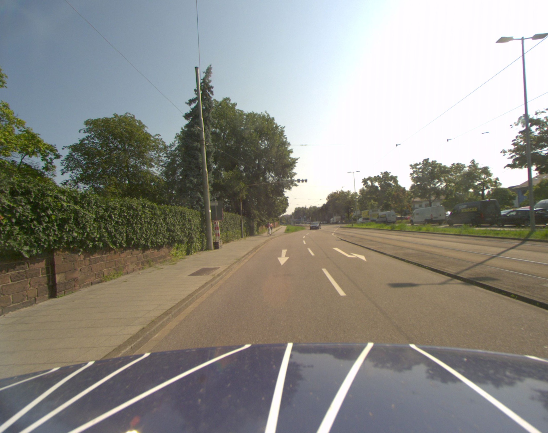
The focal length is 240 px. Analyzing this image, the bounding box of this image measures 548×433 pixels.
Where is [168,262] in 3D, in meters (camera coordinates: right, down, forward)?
(-4.33, 1.92, 10.20)

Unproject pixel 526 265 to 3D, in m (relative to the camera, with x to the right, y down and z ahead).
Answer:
(7.03, 1.35, 6.05)

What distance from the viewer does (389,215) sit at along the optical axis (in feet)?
147

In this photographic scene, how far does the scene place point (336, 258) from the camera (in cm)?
936

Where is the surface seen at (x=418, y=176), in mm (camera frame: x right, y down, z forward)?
(21867, -5944, 34400)

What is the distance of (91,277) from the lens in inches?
257

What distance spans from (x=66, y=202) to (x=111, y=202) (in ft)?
6.20

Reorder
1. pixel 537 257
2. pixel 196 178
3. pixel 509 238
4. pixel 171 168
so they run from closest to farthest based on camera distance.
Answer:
pixel 537 257 → pixel 509 238 → pixel 196 178 → pixel 171 168

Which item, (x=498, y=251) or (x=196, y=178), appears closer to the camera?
(x=498, y=251)

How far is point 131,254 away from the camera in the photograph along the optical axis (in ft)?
26.8

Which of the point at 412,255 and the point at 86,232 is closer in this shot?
the point at 86,232

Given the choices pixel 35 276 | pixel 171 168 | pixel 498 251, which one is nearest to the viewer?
pixel 35 276

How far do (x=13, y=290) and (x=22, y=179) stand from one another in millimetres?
19956

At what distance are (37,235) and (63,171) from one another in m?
18.8

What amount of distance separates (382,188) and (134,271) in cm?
5439

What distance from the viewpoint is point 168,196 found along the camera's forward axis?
2334 centimetres

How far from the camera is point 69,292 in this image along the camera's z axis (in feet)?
18.8

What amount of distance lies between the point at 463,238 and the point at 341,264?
9335mm

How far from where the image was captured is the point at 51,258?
5430 millimetres

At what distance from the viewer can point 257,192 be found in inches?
1298

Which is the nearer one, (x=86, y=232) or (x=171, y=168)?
(x=86, y=232)

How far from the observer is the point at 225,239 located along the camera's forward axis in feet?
61.1

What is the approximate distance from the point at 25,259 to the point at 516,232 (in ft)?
60.3
